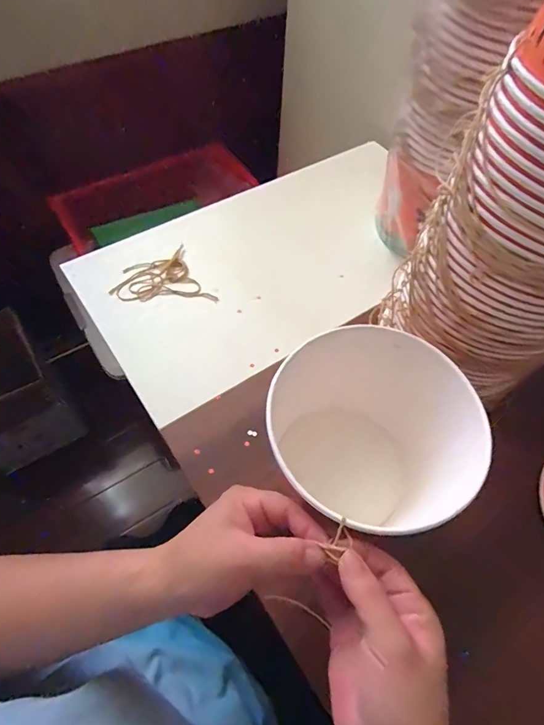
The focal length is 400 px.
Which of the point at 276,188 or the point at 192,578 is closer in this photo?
the point at 192,578

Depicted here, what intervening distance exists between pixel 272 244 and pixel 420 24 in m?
0.280

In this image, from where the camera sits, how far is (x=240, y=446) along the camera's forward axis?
0.416 meters

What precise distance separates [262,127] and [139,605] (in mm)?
1171

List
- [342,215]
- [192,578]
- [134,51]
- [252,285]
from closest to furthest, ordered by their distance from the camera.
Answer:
[192,578]
[252,285]
[342,215]
[134,51]

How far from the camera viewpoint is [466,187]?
301 mm

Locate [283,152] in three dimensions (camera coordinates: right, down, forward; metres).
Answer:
(0.028, -0.571, 1.115)

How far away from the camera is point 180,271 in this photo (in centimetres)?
54.0

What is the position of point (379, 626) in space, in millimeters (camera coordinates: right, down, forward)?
(60, 149, 223)

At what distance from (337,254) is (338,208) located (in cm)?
10.3

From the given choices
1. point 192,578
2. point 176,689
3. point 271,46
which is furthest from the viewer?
point 271,46

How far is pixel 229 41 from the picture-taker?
0.924 meters

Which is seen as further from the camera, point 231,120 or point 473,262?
point 231,120

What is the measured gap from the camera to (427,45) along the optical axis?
0.410m

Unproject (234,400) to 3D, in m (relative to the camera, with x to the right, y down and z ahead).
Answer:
(-0.042, 0.043, 0.442)

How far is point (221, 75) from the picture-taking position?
966 mm

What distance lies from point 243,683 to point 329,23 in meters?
1.193

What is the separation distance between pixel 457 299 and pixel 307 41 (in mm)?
893

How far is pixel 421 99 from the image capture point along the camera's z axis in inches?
17.17

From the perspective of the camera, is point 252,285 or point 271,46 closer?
point 252,285

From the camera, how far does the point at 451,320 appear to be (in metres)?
0.358

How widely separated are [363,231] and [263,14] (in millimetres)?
678

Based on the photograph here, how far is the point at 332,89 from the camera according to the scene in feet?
3.315
